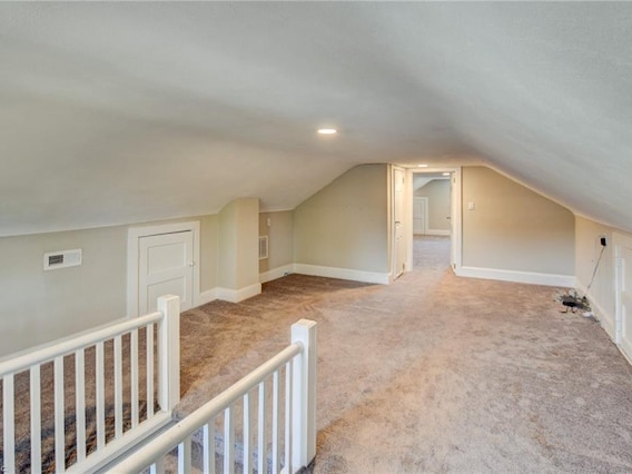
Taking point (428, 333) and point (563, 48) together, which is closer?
point (563, 48)

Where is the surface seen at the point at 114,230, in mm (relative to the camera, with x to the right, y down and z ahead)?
(-1882, -58, 3489)

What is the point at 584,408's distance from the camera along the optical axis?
2231mm

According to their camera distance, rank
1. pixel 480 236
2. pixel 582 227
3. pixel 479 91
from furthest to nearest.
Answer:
1. pixel 480 236
2. pixel 582 227
3. pixel 479 91

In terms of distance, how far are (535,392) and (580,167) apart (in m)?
1.60

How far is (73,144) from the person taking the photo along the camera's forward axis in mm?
2213

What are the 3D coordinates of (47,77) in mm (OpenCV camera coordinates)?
(-1086, -646, 1519)

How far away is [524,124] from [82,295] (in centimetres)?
352

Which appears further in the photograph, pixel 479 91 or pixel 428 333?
pixel 428 333

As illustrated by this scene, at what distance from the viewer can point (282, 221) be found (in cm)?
588

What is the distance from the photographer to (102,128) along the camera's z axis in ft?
7.13

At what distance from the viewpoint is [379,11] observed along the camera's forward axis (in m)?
0.89

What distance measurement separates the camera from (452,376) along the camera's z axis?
8.71 ft

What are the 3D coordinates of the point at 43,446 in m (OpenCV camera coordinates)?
(-1.49, 1.15, 2.06)

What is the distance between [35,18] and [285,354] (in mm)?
1476

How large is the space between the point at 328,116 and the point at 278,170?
2.06 meters

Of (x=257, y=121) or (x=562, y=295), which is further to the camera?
(x=562, y=295)

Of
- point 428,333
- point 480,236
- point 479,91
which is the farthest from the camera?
point 480,236

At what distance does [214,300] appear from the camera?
456 cm

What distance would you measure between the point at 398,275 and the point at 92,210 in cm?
426

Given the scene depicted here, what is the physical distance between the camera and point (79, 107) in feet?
6.24

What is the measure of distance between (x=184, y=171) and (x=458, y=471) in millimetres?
2884

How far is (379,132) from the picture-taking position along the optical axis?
2.83m
